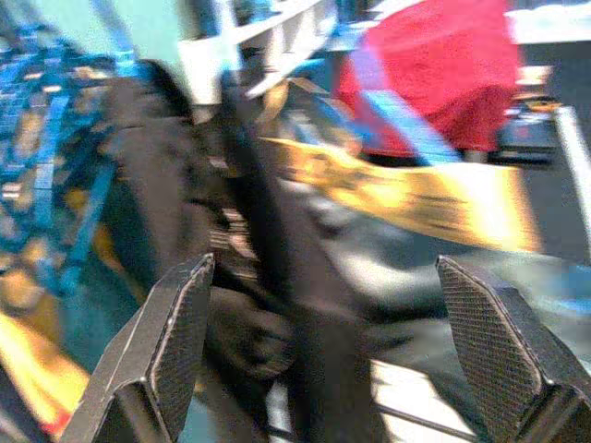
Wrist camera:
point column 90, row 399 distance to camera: 6.6 centimeters
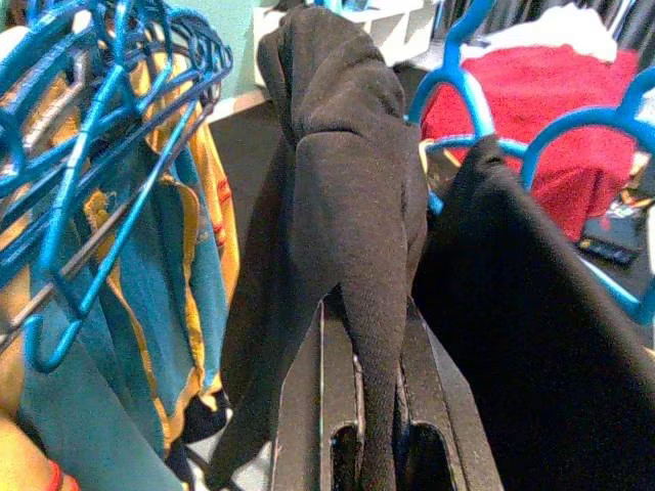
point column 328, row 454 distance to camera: 6.1 centimeters
